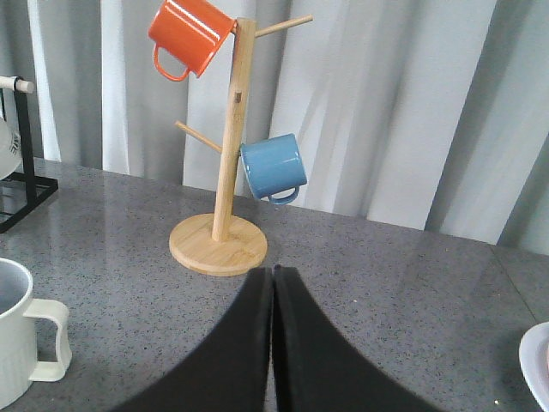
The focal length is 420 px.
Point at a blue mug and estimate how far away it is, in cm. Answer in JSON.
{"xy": [271, 160], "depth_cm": 49.0}
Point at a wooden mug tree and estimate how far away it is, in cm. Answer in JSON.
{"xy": [218, 244], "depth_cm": 55.4}
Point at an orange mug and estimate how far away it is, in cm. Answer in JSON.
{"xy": [191, 29], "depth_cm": 42.9}
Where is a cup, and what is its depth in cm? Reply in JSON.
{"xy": [21, 368], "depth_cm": 33.4}
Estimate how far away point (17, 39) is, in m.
0.66
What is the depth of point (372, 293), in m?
0.53
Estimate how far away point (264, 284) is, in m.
0.10
